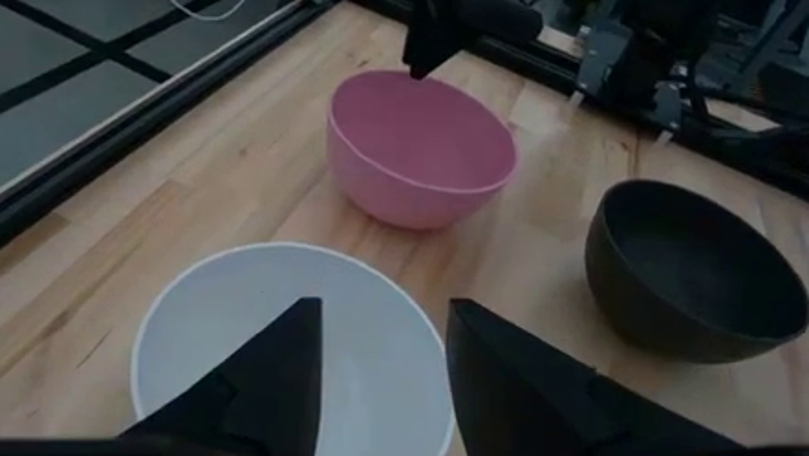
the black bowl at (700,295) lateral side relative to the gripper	right
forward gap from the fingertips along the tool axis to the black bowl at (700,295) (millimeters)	312
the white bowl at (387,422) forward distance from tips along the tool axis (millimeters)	150
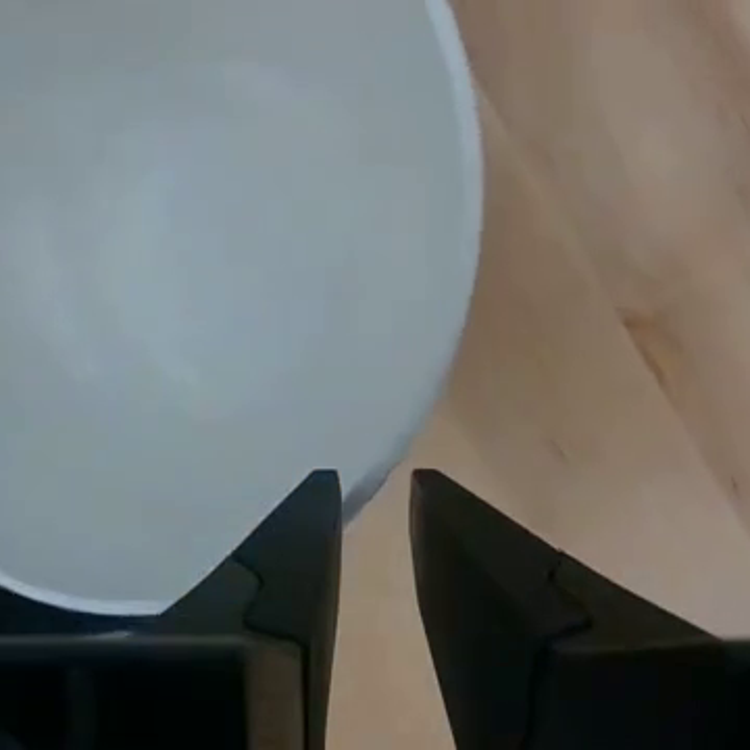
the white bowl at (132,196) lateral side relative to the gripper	left
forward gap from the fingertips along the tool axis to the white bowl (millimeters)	82
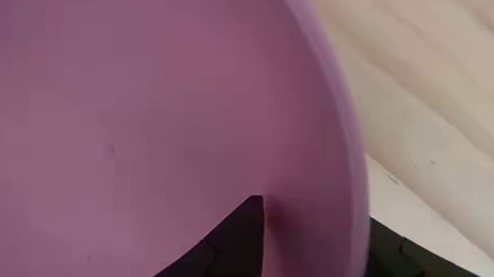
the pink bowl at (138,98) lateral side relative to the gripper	left
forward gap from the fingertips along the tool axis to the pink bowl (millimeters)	31
